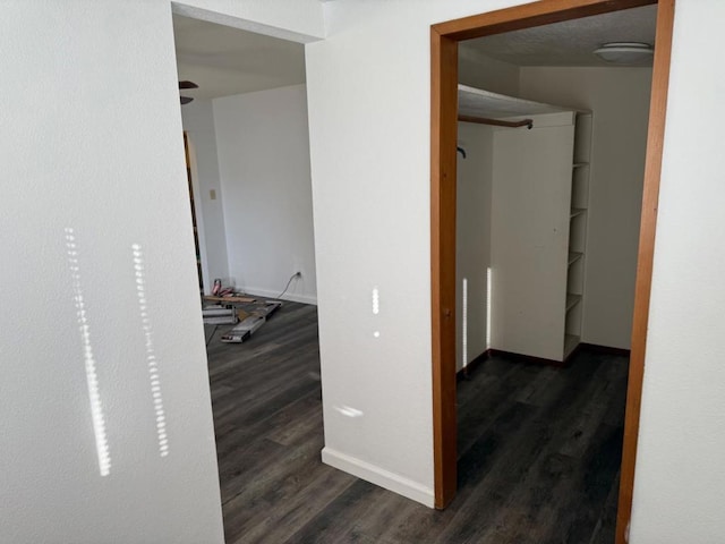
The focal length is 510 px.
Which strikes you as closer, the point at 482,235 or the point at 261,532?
the point at 261,532

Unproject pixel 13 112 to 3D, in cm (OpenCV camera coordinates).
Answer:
(-91, -41, 134)

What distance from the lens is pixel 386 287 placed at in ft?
7.70

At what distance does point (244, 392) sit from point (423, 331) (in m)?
1.91

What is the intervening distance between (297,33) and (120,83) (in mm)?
867

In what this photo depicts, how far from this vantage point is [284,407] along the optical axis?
3.44 m

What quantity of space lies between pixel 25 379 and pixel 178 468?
0.65 meters

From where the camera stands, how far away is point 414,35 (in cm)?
203

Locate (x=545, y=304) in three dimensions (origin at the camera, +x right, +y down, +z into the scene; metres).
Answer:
(1.41, 0.25, 3.95)

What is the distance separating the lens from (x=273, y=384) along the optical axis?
3.81 metres

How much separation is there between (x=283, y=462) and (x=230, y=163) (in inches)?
178

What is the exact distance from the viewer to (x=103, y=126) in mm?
1526

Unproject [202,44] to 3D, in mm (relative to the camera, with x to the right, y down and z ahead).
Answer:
(-1074, -1522, 3445)

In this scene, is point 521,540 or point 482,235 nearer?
point 521,540

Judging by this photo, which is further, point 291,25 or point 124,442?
point 291,25

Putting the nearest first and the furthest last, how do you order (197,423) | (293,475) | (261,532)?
(197,423) → (261,532) → (293,475)

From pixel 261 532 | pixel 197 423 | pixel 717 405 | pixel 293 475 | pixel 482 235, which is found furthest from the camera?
pixel 482 235

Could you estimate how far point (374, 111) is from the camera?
2.20 m

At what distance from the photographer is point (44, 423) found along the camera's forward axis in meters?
1.46

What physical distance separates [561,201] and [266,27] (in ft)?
8.45

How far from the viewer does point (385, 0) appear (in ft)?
6.84

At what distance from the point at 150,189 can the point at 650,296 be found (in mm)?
1638

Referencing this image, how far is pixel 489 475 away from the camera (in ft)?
8.65
